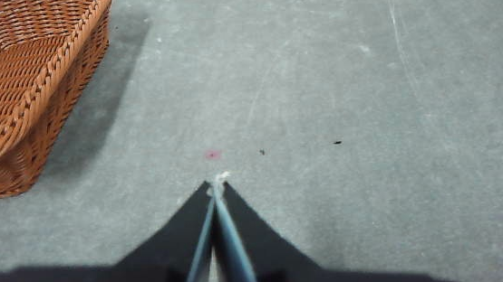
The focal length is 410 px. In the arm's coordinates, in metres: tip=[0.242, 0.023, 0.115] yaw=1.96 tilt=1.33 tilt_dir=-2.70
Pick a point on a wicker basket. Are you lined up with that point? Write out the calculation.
Wicker basket: at (10, 60)
Where the gripper would land if lowered vertically: below the image
Error right in the image ≈ -0.248 m
Error up in the image ≈ 0.304 m
Image right, in the arm's axes = (cos(yaw), sin(yaw)) = (cos(1.96), sin(1.96)) = (-0.379, 0.925)
Image up, in the arm's axes = (-sin(yaw), cos(yaw)) = (-0.925, -0.379)
Move = error right × image right + error up × image up = -0.248 × (-0.379, 0.925) + 0.304 × (-0.925, -0.379) = (-0.187, -0.345) m
Goal = tip + move = (0.242, 0.023) + (-0.187, -0.345) = (0.055, -0.322) m
Length of the move = √((-0.187)² + (-0.345)²) = 0.392 m
Lined up (within 0.02 m)? 0.392 ≥ 0.02, so no
